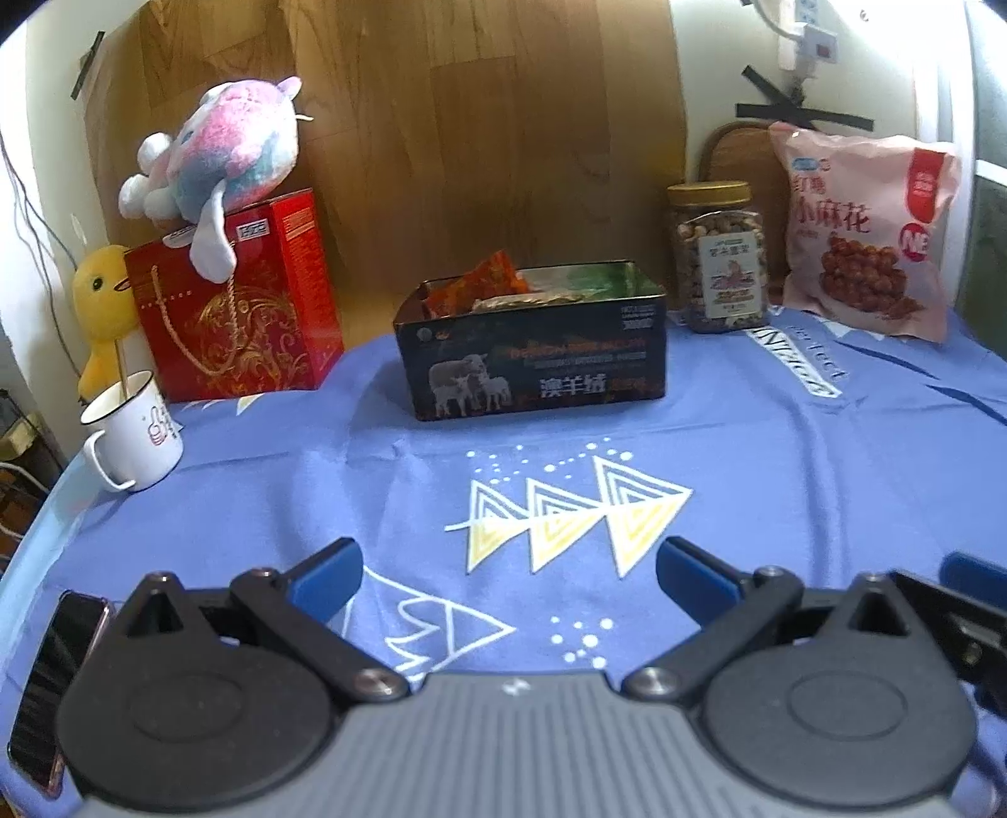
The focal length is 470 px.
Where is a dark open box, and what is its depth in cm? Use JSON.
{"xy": [535, 365], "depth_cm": 33.0}
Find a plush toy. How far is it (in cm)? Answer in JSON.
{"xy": [221, 164], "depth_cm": 28.4}
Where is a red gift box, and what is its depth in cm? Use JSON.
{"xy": [233, 302], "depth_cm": 36.2}
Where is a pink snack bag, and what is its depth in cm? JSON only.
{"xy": [866, 233], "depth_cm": 34.3}
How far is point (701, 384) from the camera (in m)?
0.352
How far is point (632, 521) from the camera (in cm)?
25.0
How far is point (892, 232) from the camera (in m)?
0.321
